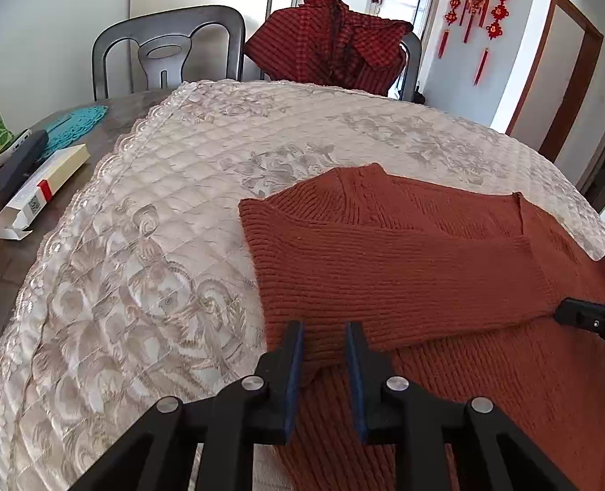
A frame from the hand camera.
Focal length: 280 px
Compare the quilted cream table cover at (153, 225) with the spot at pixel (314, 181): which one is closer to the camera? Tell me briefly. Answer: the quilted cream table cover at (153, 225)
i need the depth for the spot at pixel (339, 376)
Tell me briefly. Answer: 4.4 in, roughly.
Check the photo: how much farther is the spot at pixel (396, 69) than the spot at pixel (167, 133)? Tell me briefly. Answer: Something like 12.4 in.
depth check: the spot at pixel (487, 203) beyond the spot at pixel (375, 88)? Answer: no
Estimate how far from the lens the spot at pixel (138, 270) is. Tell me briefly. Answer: Maybe 5.9 in.
